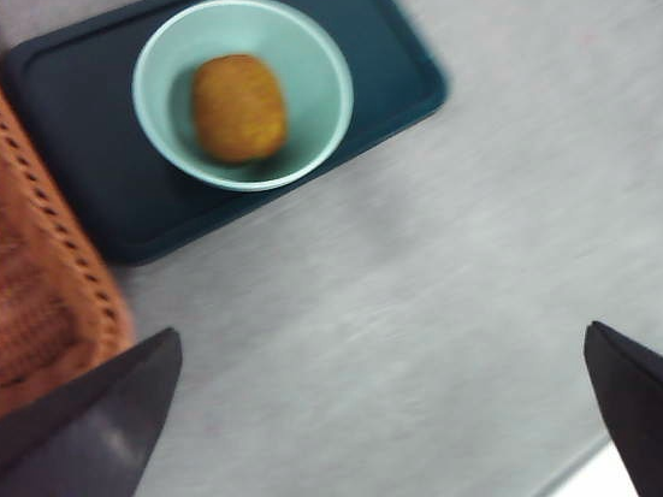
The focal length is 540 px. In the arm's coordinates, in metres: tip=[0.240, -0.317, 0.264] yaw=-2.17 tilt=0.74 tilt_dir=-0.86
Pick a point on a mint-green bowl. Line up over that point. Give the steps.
Mint-green bowl: pixel (260, 27)
Spot straight below the gripper: (304, 386)
Gap right in the picture ≈ -0.042 m
Gap up in the picture ≈ 0.221 m
Picture right, in the arm's axes = (cos(yaw), sin(yaw)) = (cos(-2.17), sin(-2.17)) = (-0.564, -0.826)
Picture up, in the arm's axes = (-sin(yaw), cos(yaw)) = (0.826, -0.564)
Move = gap right × picture right + gap up × picture up = -0.042 × (-0.564, -0.826) + 0.221 × (0.826, -0.564) = (0.206, -0.090) m
Target = tip + move = (0.240, -0.317) + (0.206, -0.090) = (0.446, -0.407) m
Distance to move = √(0.206² + (-0.090)²) = 0.225 m
Lined up already (within 0.02 m)? 0.225 ≥ 0.02, so no
